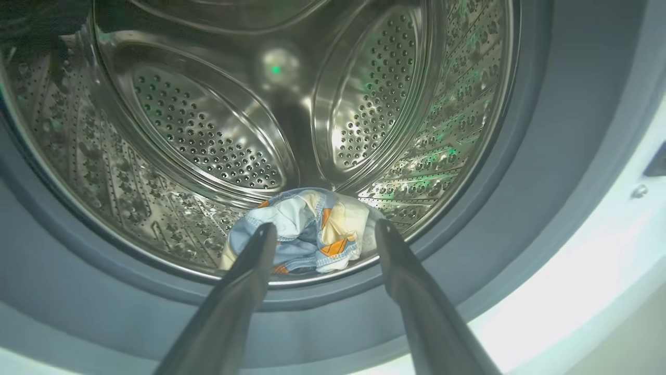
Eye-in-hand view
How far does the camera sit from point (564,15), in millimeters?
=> around 112 millimeters
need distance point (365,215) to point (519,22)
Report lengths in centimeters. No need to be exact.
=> around 19 centimeters
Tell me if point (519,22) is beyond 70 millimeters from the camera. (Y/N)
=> Y
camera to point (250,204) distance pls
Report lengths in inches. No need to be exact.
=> around 19 inches
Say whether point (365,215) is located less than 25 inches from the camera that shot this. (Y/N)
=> Y
